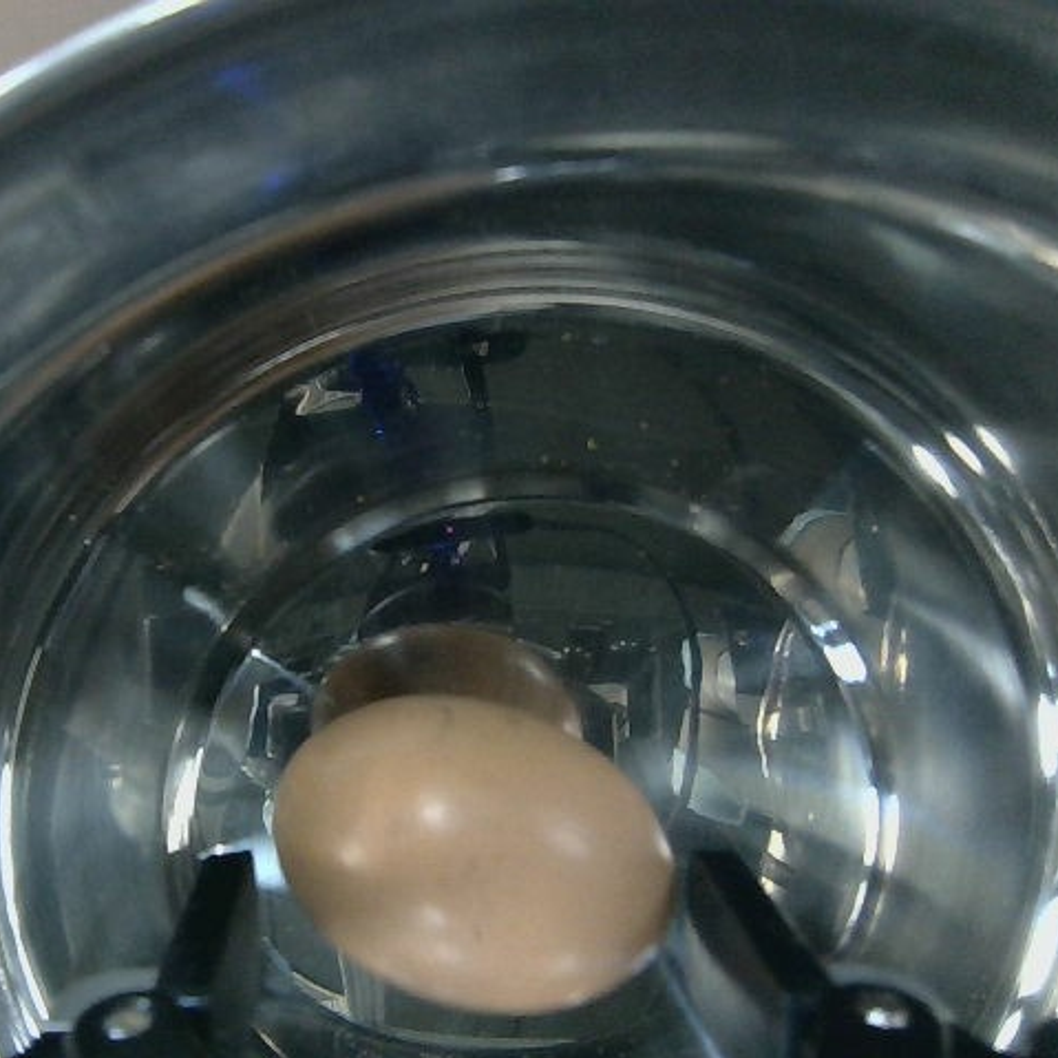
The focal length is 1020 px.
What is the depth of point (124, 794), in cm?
17.8
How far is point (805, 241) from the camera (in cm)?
12.7
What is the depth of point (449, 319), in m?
0.157
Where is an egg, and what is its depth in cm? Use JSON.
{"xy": [473, 851], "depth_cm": 13.3}
